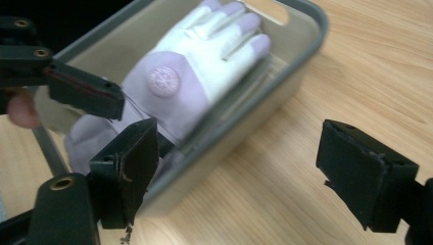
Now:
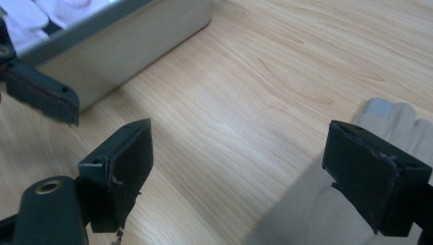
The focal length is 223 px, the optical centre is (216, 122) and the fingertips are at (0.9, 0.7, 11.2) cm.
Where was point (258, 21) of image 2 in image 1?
[360, 85]
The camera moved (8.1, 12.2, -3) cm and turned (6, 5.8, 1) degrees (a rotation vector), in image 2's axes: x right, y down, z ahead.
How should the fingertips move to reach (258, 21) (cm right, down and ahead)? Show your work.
In image 1: (360, 85)
Lens distortion: small
Corrected for the turn = (360, 85) rotated by (-6, -5.8, -1) degrees = (328, 108)
Shift in y = 108 − 21 = 87 px
Pixels from centre = 108 − 122 = -14 px
Depth = (focal length × move down − pixels from centre × move ahead) / shift = (223 × 12.2 − (-14) × (-3)) / 87 = (2720.6 − 42) / 87 = 2678.6 / 87 = 30.8 cm
Right of the camera = (x − centre x) × depth / focal length = (258 − 216) × 30.8 / 223 = 5.8 cm
Down from the camera = (y − centre y) × depth / focal length = (21 − 122) × 30.8 / 223 = -13.9 cm
Offset = (right, down, depth) − fingertips = (5.8, -13.9, 30.8) − (0.9, 0.7, 11.2) = (4.9, -14.6, 19.6) cm
Between the fingers? no
